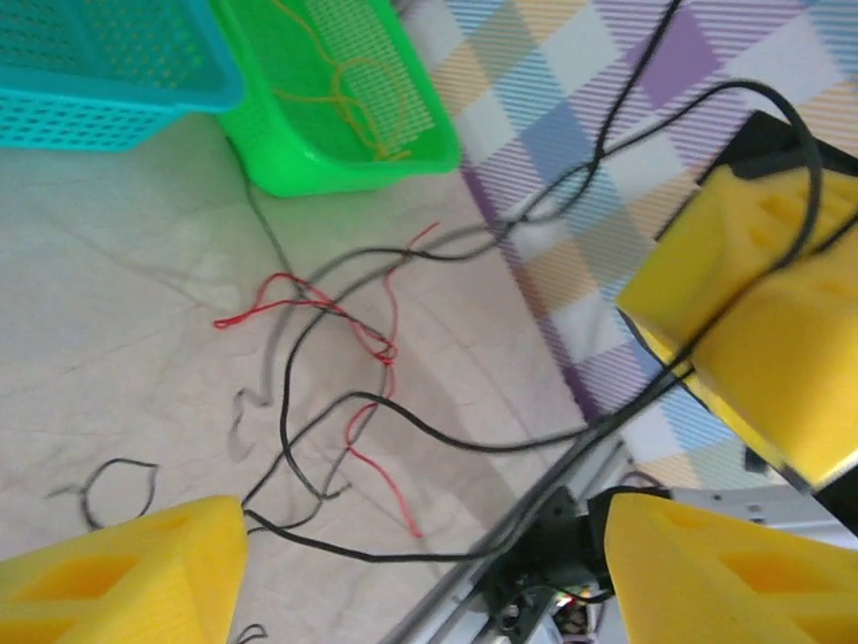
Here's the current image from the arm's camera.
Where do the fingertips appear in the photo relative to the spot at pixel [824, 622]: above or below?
above

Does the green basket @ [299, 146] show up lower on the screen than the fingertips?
no

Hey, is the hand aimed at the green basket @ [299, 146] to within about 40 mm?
no

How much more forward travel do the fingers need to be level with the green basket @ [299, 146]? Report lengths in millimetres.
345 mm

